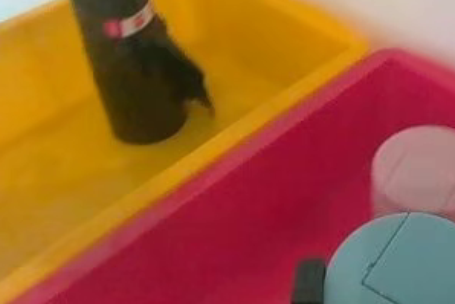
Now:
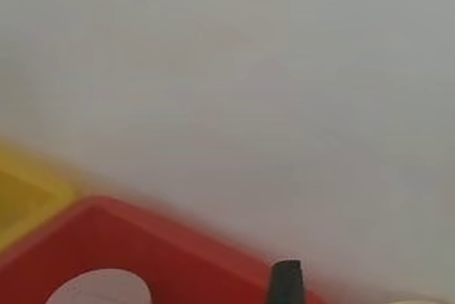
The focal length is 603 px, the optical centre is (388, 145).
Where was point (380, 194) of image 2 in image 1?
out of view
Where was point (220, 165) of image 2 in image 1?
out of view
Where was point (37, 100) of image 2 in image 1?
out of view
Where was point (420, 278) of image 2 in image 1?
out of view
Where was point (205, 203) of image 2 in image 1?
out of view
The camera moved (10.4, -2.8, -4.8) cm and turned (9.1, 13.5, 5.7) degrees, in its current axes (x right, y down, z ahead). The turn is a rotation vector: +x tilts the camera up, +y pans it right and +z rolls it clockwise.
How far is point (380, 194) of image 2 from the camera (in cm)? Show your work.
Same point in image 1: out of view, so can't triangulate
Estimated depth ≈ 31.4 cm
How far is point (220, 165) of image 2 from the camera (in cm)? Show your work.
Same point in image 1: out of view, so can't triangulate
Estimated depth ≈ 35.0 cm
